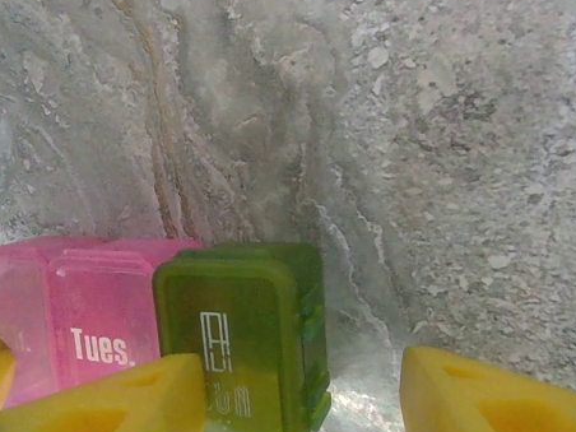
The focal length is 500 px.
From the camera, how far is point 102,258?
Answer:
around 10.4 cm
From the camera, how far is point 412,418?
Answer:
around 8.8 cm
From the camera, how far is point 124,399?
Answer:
around 7.4 cm
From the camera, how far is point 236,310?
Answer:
around 9.0 cm
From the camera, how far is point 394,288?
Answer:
around 10.4 cm
